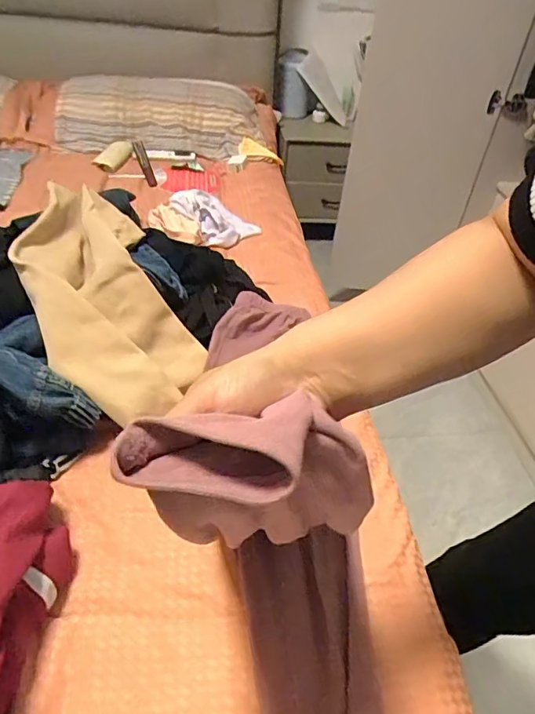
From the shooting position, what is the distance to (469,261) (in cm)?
33.9

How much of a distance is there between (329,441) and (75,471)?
51.7 centimetres

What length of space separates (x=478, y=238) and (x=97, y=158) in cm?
164.5

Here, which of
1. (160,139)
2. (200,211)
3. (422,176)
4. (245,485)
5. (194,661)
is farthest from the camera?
(160,139)

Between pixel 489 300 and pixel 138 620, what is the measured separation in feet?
1.608

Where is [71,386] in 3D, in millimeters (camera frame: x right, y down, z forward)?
(-268, 40, 684)

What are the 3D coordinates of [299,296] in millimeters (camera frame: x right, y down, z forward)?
(65, -123, 1022)

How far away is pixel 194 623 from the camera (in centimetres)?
55.8

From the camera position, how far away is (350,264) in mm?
1794

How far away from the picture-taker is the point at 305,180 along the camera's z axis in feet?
7.123

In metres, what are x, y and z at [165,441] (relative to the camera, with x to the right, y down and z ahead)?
(-0.054, 0.044, 0.261)

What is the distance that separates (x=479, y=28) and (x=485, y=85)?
0.172m

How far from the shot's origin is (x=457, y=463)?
1336mm

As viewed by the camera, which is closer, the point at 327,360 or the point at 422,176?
the point at 327,360

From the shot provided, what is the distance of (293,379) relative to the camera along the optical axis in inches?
11.81

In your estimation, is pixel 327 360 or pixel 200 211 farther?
pixel 200 211

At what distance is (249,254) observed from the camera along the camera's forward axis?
1187mm

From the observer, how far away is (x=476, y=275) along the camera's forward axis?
336 mm

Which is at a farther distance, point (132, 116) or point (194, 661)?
point (132, 116)

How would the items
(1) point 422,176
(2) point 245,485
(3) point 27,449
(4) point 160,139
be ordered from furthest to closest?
(4) point 160,139 > (1) point 422,176 > (3) point 27,449 > (2) point 245,485

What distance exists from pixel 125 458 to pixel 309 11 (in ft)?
6.939

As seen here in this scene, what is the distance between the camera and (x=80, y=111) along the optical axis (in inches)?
71.88

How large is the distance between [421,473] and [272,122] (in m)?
1.463
